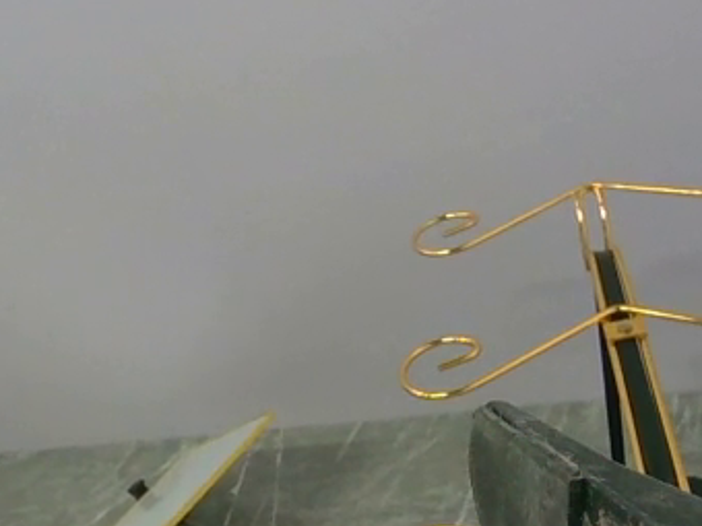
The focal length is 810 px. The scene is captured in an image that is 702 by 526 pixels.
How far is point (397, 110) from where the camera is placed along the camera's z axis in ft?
2.275

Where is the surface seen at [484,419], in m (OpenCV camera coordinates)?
(0.023, 0.027, 0.142)

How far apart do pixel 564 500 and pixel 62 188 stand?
74.1 centimetres

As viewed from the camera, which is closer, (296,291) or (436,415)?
(296,291)

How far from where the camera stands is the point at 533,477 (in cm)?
11.7

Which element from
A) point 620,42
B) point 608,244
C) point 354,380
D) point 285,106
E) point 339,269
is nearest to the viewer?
point 608,244

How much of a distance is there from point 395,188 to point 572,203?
0.150 meters

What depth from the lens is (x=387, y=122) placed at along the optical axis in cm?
70.0

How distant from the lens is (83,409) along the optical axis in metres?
0.936

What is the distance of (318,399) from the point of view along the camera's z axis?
875 millimetres

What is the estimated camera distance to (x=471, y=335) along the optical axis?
0.805m

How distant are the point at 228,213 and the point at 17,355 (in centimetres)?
34.0

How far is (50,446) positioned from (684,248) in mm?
748

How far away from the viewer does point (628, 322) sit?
465 mm

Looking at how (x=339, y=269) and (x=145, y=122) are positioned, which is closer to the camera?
(x=145, y=122)

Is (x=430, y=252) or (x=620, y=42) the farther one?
(x=430, y=252)

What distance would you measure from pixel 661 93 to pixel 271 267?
36.6 cm

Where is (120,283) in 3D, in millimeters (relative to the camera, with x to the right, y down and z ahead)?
(-240, 21, 826)

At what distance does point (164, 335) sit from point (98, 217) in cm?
15.0

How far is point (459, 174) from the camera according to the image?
2.353 ft

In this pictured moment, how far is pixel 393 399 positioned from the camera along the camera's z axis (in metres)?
0.862

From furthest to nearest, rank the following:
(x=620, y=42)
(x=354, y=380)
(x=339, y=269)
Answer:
1. (x=354, y=380)
2. (x=339, y=269)
3. (x=620, y=42)

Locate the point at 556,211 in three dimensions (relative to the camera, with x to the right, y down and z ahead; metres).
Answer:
(0.174, -0.043, 0.725)
